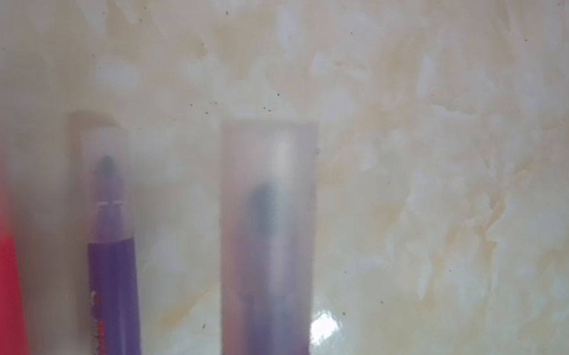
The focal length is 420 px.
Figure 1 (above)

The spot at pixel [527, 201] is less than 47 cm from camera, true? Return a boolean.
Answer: true
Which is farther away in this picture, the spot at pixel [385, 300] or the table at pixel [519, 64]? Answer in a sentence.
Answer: The table at pixel [519, 64] is the farther one.
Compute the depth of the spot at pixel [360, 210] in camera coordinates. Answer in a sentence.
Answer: I'd estimate 20.0 cm.
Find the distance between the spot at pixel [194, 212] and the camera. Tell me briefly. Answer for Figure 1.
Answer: 16.3 cm from the camera.
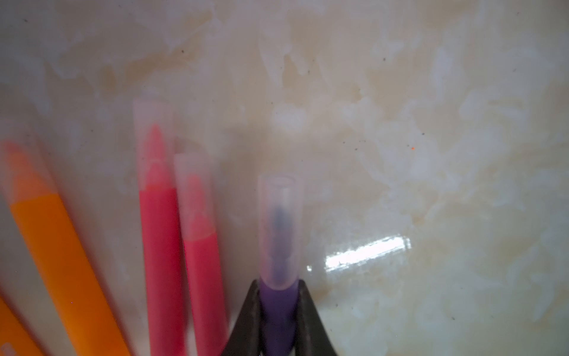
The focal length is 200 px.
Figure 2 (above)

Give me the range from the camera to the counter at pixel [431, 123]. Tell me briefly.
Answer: Estimated at 9.8 cm.
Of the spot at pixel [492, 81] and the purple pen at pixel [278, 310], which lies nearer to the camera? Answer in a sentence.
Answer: The purple pen at pixel [278, 310] is nearer the lens.
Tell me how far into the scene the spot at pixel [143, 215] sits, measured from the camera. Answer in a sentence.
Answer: Its depth is about 8.9 cm.
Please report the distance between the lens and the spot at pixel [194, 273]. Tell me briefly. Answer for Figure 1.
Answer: About 16.2 cm from the camera.
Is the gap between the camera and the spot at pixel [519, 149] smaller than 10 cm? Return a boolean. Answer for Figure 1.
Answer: false
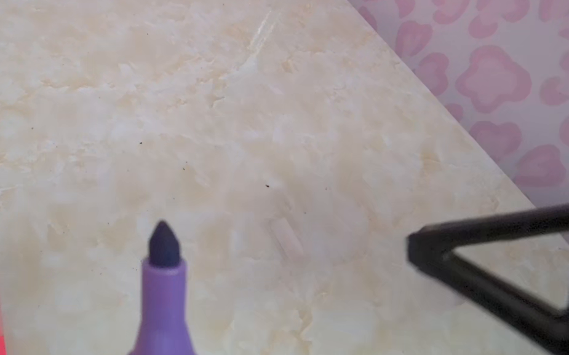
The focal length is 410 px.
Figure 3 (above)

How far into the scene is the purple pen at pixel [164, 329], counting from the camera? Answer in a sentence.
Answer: The camera is 6.4 cm from the purple pen at pixel [164, 329].
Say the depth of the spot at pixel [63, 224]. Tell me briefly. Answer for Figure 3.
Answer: 28.3 cm, roughly.
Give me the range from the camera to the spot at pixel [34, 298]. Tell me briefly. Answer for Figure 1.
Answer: Around 13.6 cm.
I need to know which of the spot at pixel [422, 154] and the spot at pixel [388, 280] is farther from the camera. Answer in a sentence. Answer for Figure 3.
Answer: I think the spot at pixel [422, 154].
